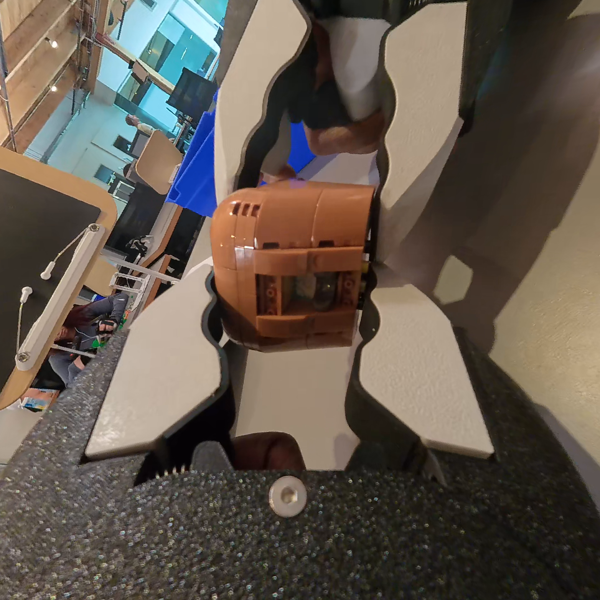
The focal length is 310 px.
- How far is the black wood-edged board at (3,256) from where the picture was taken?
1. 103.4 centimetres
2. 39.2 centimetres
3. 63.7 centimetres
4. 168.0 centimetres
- 2. 39.2 centimetres
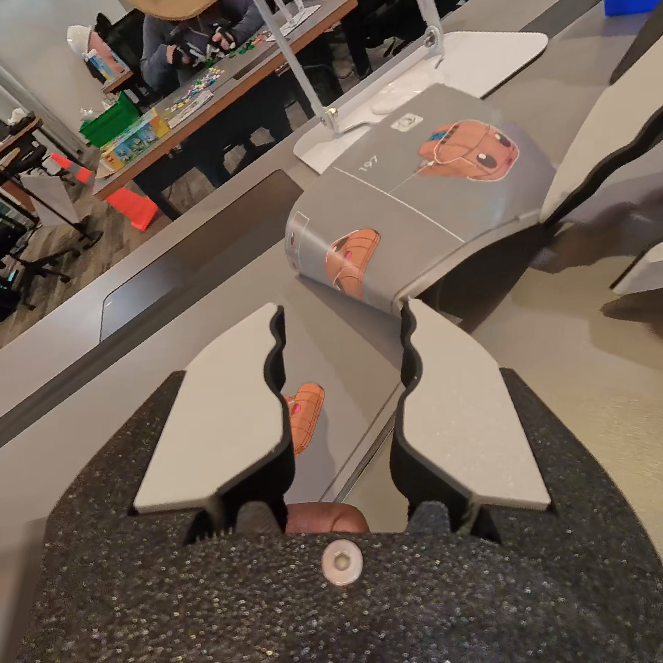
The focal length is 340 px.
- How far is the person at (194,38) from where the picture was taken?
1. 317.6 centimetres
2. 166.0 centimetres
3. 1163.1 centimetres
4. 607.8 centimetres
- 2. 166.0 centimetres
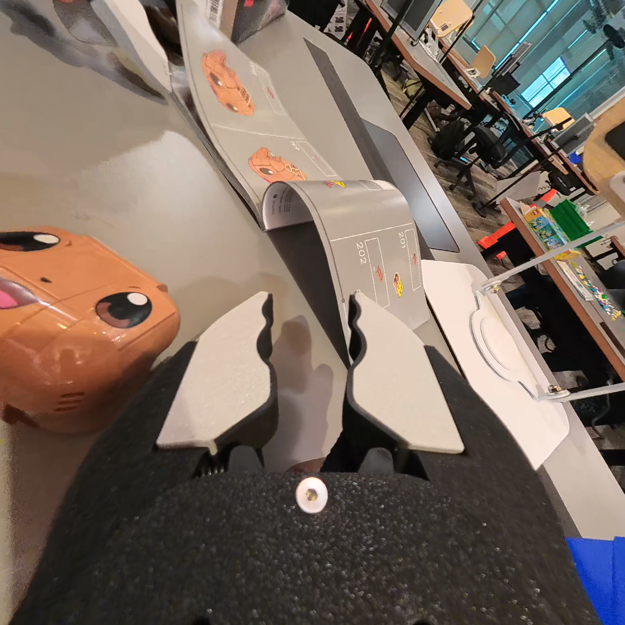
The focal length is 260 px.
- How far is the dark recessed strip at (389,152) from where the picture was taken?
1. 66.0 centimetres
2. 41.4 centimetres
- 2. 41.4 centimetres
